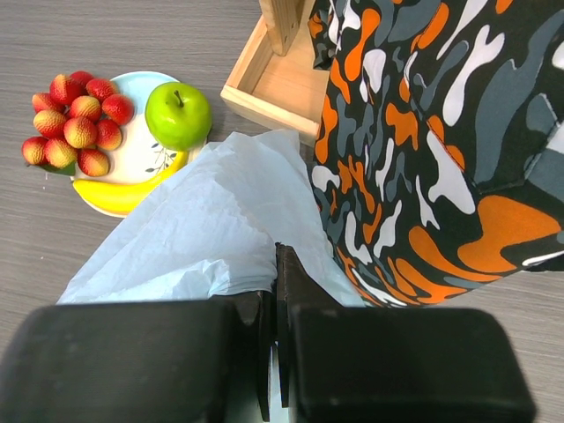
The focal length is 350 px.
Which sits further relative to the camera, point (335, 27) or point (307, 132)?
point (307, 132)

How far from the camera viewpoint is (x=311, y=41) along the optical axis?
1.497ft

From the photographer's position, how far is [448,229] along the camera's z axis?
15.6 cm

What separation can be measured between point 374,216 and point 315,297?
0.581ft

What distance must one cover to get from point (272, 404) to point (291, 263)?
0.043 m

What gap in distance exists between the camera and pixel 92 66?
51.4 centimetres

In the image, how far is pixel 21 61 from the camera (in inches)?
21.17

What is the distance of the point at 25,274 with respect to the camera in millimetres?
484

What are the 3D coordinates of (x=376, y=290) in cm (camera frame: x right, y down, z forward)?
(7.9, 6.7, 29.0)

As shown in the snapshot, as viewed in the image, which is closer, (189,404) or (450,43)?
(189,404)

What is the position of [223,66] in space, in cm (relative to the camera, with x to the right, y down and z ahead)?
(-8.3, -20.1, 47.9)

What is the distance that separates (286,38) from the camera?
438 mm

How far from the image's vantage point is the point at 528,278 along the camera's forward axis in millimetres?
380

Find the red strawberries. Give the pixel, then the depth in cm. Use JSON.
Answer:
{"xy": [76, 122], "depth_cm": 41.4}

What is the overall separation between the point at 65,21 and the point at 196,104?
0.322 m

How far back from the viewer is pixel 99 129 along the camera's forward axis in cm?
44.5

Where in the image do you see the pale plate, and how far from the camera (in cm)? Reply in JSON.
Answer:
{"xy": [145, 159], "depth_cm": 46.9}

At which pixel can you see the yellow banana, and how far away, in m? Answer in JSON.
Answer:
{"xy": [122, 192], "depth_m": 0.435}

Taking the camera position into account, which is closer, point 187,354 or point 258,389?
point 187,354

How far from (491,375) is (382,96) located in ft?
0.757

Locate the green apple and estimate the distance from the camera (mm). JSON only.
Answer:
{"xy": [179, 115], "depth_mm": 393}
